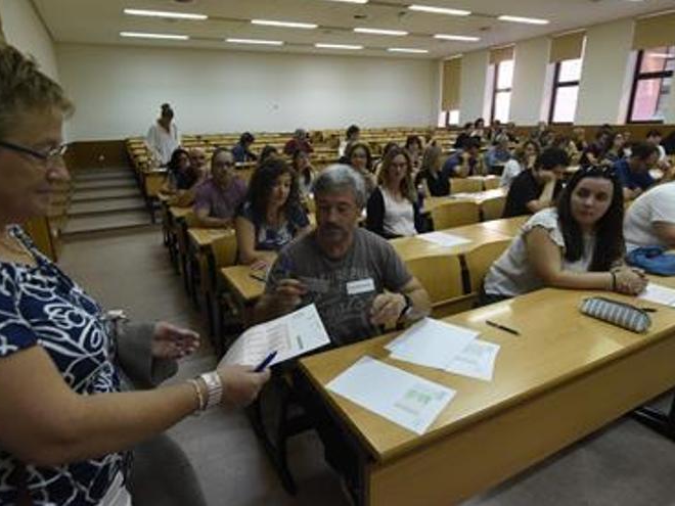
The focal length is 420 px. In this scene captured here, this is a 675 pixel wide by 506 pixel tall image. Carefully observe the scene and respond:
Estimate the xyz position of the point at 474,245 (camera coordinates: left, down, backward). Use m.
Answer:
(-0.88, -0.05, -2.81)

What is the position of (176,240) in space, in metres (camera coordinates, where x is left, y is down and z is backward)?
(1.74, -0.13, -4.39)

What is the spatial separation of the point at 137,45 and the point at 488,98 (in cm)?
1081

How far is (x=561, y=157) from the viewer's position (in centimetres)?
368

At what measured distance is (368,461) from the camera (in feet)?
3.62

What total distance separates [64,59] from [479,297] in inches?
502

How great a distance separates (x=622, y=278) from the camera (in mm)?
1981

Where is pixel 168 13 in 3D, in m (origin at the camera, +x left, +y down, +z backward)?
(3.30, -4.65, -7.90)

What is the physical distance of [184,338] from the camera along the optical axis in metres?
1.15

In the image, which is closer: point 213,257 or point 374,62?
point 213,257

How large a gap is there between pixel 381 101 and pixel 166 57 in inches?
296

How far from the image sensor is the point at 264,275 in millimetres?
2365

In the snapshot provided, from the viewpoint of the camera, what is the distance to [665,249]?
8.67 feet

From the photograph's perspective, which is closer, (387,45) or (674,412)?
(674,412)

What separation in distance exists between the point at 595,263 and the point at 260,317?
65.0 inches

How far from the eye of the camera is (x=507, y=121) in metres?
13.4

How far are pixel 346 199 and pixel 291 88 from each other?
1320cm

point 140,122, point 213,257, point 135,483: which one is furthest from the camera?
point 140,122

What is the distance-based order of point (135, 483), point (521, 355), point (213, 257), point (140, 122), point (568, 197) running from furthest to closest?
point (140, 122) → point (213, 257) → point (568, 197) → point (521, 355) → point (135, 483)

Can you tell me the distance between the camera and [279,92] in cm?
1350

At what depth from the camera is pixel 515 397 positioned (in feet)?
4.07

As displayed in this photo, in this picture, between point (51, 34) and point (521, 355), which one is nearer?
point (521, 355)

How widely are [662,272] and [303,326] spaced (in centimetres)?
197
